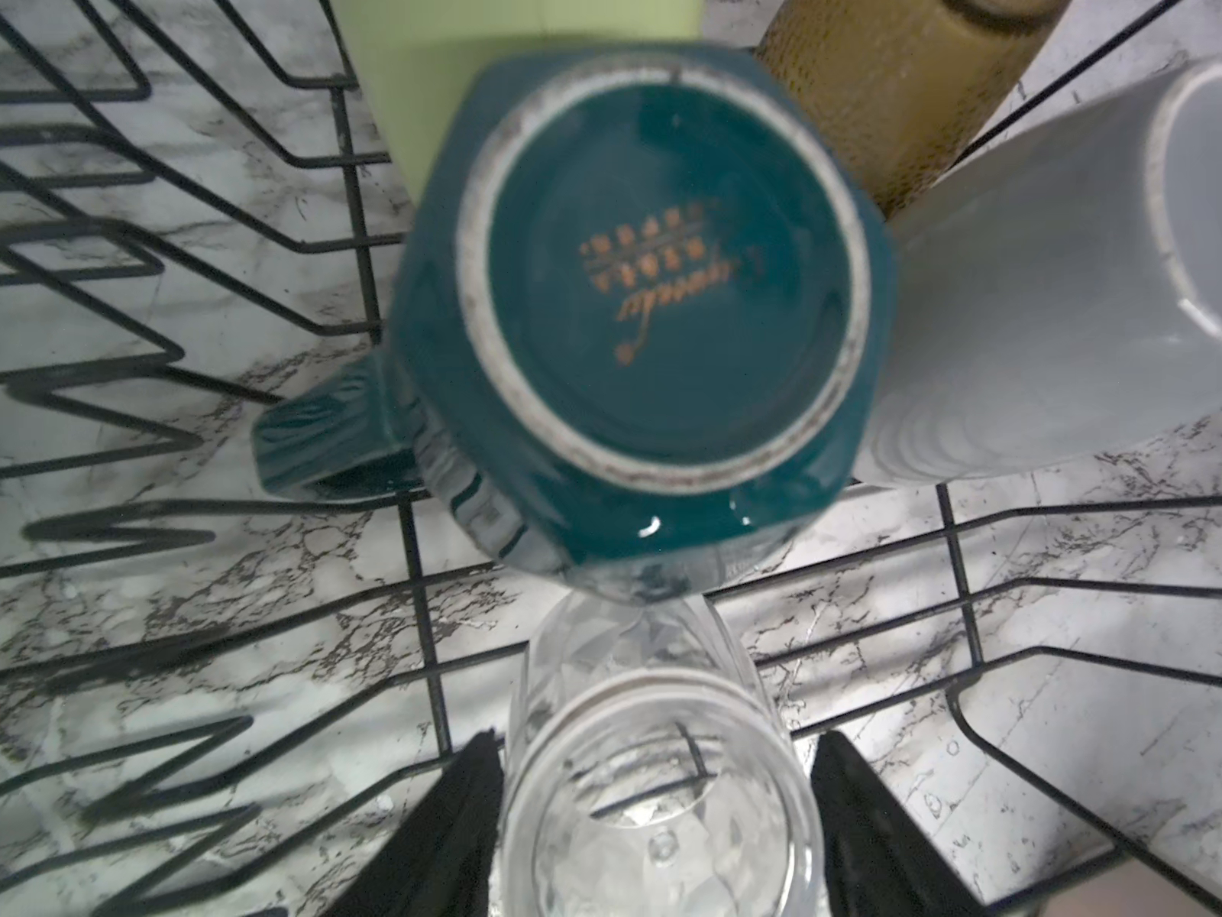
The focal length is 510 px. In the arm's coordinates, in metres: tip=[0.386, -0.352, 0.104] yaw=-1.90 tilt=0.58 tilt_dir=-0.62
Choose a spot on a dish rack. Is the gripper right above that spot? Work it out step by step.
Dish rack: at (128, 529)
Where the gripper would land: (646, 767)
Offset right in the image: about -0.152 m
Offset up in the image: about 0.040 m
Image right, in the arm's axes = (cos(yaw), sin(yaw)) = (cos(-1.90), sin(-1.90)) = (-0.323, -0.946)
Image up, in the arm's axes = (-sin(yaw), cos(yaw)) = (0.946, -0.323)
Move = offset right * image right + offset up * image up = -0.152 * (-0.323, -0.946) + 0.040 * (0.946, -0.323) = (0.087, 0.131) m
Target = tip + move = (0.386, -0.352) + (0.087, 0.131) = (0.473, -0.221) m
Length of the move = sqrt(0.087^2 + 0.131^2) = 0.157 m
Lined up (within 0.02 m)? 0.157 >= 0.02, so no
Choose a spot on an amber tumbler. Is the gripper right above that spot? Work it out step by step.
Amber tumbler: at (897, 74)
Where the gripper would land: (646, 767)
Offset right in the image: about 0.063 m
Offset up in the image: about 0.143 m
Image right, in the arm's axes = (cos(yaw), sin(yaw)) = (cos(-1.90), sin(-1.90)) = (-0.323, -0.946)
Image up, in the arm's axes = (-sin(yaw), cos(yaw)) = (0.946, -0.323)
Move = offset right * image right + offset up * image up = 0.063 * (-0.323, -0.946) + 0.143 * (0.946, -0.323) = (0.115, -0.106) m
Target = tip + move = (0.386, -0.352) + (0.115, -0.106) = (0.501, -0.458) m
Length of the move = sqrt(0.115^2 + (-0.106)^2) = 0.156 m
Lined up (within 0.02 m)? 0.156 >= 0.02, so no
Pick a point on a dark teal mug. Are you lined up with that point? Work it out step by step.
Dark teal mug: at (617, 380)
Where the gripper would land: (646, 767)
Offset right in the image: about -0.011 m
Offset up in the image: about 0.057 m
Image right, in the arm's axes = (cos(yaw), sin(yaw)) = (cos(-1.90), sin(-1.90)) = (-0.323, -0.946)
Image up, in the arm's axes = (-sin(yaw), cos(yaw)) = (0.946, -0.323)
Move = offset right * image right + offset up * image up = -0.011 * (-0.323, -0.946) + 0.057 * (0.946, -0.323) = (0.057, -0.008) m
Target = tip + move = (0.386, -0.352) + (0.057, -0.008) = (0.443, -0.360) m
Length of the move = sqrt(0.057^2 + (-0.008)^2) = 0.058 m
Lined up (within 0.02 m)? 0.058 >= 0.02, so no
